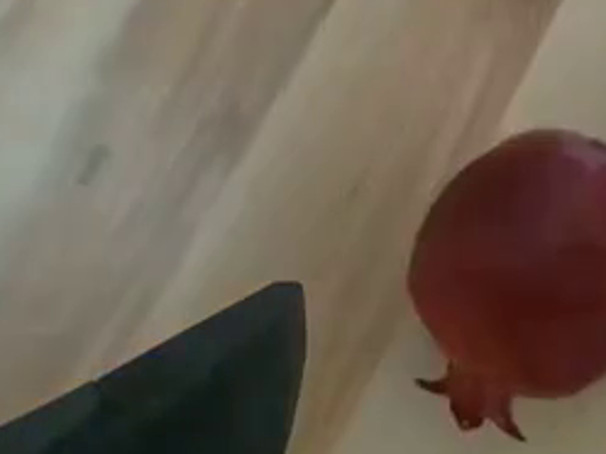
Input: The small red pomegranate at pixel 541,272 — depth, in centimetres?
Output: 12 centimetres
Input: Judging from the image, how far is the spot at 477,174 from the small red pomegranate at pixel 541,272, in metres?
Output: 0.02 metres
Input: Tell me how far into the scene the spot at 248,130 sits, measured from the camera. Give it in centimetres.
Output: 17 centimetres
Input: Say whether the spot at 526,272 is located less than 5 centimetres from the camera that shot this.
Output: No
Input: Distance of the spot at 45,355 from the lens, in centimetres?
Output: 16 centimetres
